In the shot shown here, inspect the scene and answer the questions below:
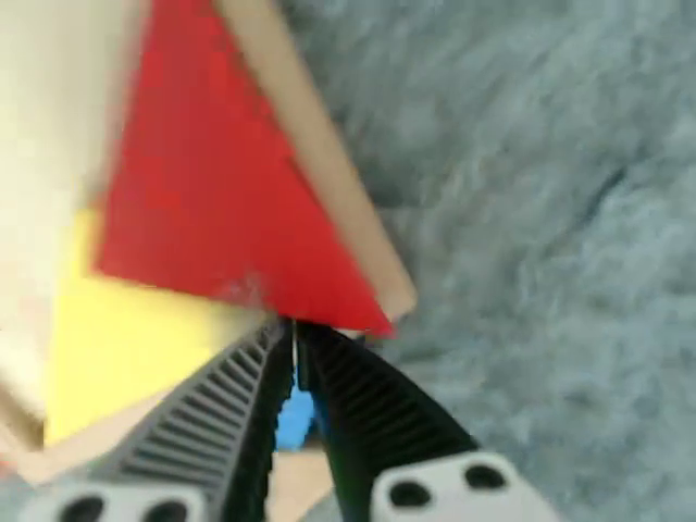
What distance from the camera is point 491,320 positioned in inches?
5.22

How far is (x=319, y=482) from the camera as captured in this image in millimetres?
143

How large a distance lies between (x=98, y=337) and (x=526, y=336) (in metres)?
0.11

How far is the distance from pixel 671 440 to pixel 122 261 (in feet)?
0.54

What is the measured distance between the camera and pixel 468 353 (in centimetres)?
13.7

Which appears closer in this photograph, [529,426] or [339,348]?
[339,348]

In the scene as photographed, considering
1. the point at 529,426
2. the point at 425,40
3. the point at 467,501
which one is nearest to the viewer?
the point at 467,501

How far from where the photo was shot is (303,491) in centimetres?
14.5

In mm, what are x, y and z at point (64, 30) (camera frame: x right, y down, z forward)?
(-57, -47, 103)

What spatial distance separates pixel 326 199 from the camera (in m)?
0.11

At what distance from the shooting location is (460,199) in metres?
0.12

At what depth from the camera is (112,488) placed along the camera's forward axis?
0.07 meters

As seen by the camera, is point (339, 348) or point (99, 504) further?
point (339, 348)

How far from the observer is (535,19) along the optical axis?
4.18 inches

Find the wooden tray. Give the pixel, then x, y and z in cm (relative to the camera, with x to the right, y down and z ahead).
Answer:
(317, 152), at (-0.4, -2.2, 10.8)

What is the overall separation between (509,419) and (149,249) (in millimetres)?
111

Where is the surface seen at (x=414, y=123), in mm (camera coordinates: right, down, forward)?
(18, -30, 113)

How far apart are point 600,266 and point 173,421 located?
10.7 cm
